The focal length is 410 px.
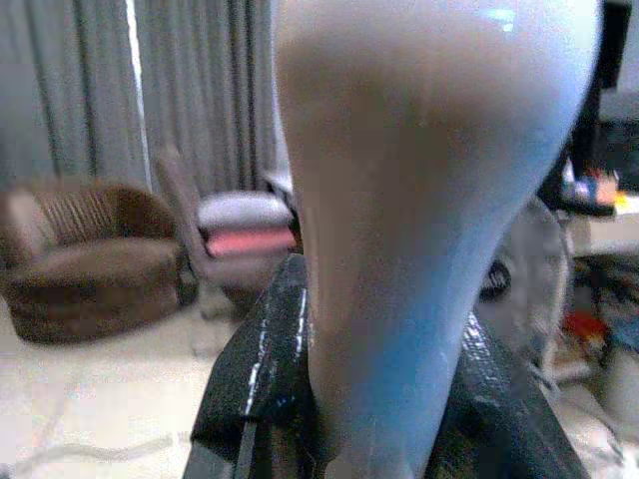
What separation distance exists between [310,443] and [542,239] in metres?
0.98

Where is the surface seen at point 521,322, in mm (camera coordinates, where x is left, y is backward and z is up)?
(-441, -902, -182)

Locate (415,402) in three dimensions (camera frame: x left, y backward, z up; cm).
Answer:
(-1.3, -5.5, -2.2)

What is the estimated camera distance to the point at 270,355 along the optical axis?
0.06 meters

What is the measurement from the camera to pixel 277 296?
68mm

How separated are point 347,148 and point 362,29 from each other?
0.01 meters

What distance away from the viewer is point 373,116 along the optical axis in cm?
4.7

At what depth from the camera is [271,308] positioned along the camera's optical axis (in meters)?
0.07

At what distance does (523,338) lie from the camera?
914 millimetres

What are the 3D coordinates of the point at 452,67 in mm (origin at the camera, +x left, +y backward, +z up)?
(-14, -45, 19)

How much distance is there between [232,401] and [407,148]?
4.0 cm

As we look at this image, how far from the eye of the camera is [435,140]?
0.154 feet

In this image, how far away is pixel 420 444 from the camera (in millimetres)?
57

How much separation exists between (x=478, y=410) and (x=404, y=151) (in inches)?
1.38

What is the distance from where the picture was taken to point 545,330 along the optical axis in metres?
0.92

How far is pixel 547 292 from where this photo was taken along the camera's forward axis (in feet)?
2.99
